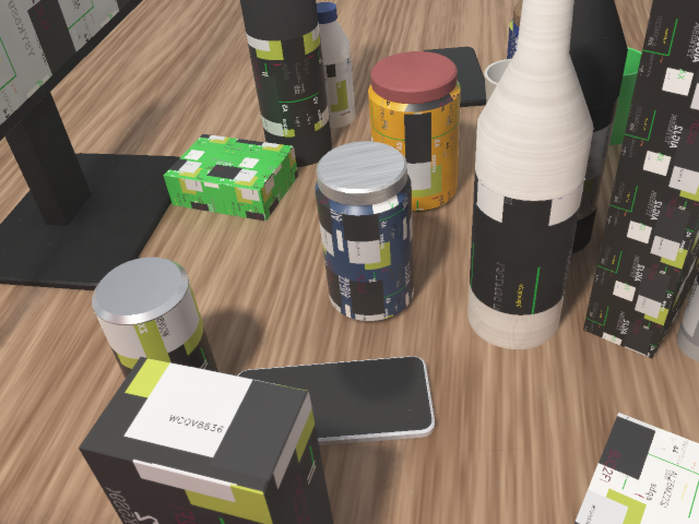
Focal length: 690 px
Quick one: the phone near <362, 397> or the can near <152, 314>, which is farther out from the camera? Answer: Looks like the phone.
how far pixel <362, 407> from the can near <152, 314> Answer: roughly 171 millimeters
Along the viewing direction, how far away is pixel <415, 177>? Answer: Close to 673 millimeters.
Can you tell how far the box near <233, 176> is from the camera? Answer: It's 712 millimeters away.
